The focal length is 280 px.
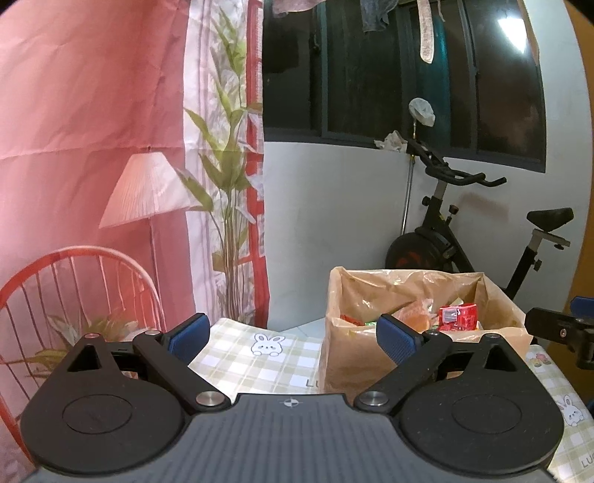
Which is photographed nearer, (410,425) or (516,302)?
(410,425)

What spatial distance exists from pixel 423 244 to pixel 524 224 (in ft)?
1.923

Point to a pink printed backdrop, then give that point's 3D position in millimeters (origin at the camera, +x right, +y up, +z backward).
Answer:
(93, 130), at (-297, 180, -306)

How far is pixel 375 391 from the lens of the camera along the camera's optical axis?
0.205 ft

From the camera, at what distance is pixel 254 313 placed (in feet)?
2.985

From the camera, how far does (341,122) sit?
4.808 ft

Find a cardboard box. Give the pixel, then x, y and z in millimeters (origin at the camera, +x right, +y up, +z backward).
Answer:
[349,357], at (66, -122, -299)

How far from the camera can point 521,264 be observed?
899 millimetres

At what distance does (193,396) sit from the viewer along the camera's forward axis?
0.197 ft

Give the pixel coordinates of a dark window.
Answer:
(408, 67)

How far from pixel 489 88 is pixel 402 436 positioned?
6.091 ft

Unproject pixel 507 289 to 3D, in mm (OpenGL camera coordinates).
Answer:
(983, -174, -974)

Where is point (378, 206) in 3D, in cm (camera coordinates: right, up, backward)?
(51.7, 26.3, -158.4)

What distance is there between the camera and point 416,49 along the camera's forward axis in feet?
4.806

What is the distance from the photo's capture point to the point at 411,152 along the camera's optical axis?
1310mm

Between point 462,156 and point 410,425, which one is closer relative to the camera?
point 410,425

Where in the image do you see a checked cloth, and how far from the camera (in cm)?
(260, 364), 53.9 cm

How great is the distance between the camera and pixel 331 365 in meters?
0.311

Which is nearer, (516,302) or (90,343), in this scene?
(90,343)

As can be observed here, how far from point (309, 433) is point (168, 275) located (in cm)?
54.2

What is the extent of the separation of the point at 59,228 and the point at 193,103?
0.384 metres
